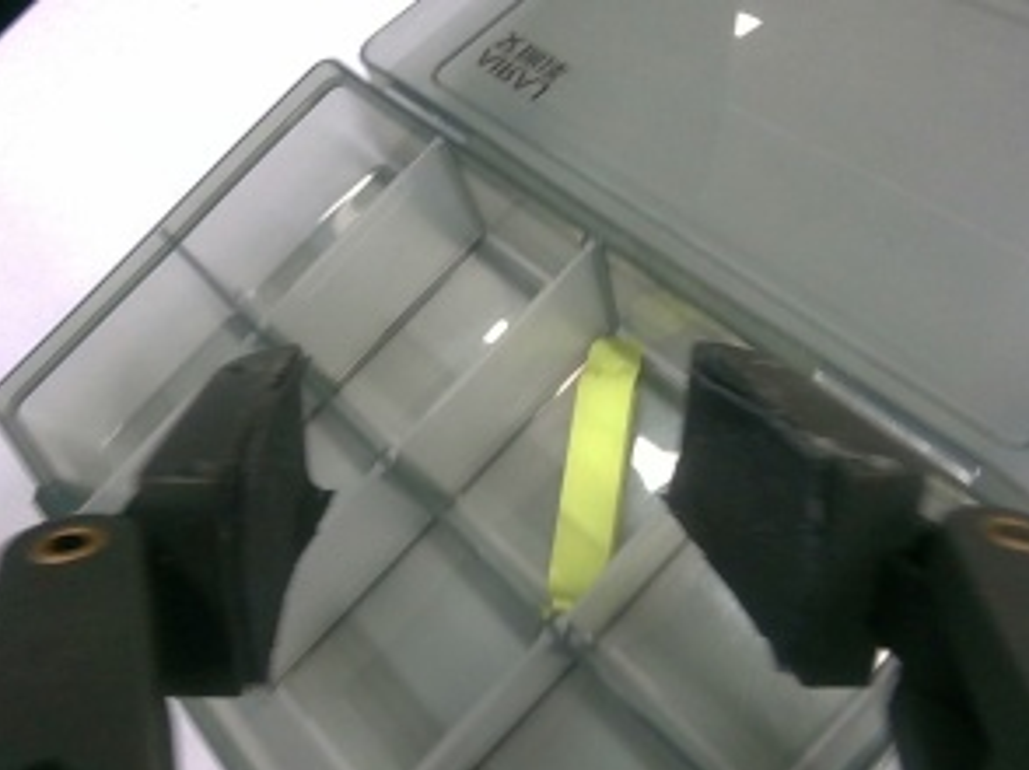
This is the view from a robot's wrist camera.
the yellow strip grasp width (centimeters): 1.4
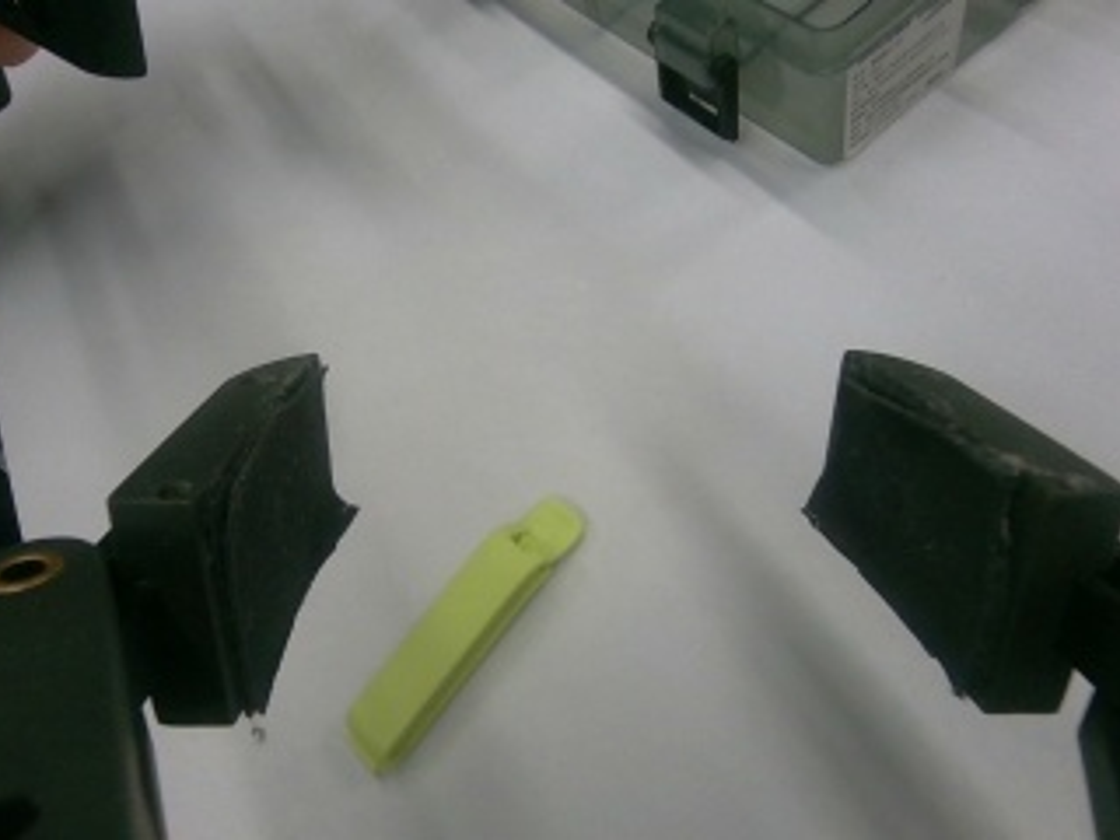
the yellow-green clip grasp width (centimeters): 1.5
